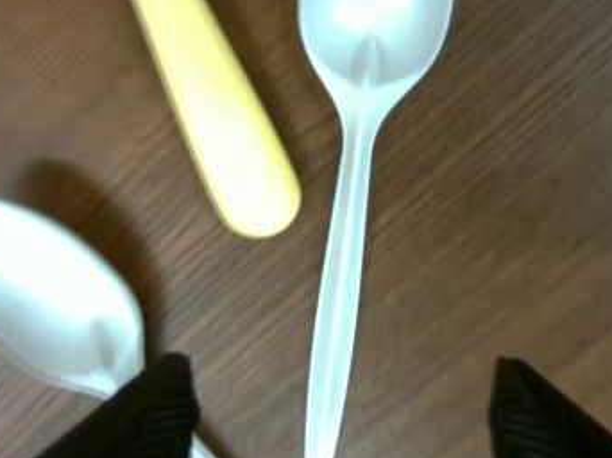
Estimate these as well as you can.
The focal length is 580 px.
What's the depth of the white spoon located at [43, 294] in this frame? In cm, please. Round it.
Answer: Looks like 15 cm.
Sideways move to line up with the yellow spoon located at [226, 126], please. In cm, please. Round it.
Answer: Should be 3 cm to the left.
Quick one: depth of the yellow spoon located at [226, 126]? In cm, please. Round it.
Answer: Around 15 cm.
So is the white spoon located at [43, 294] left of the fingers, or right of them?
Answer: I'm going with left.
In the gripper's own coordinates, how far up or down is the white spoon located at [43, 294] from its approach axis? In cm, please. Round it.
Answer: Go 2 cm down.
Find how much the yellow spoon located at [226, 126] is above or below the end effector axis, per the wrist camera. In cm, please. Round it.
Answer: Should be 2 cm up.
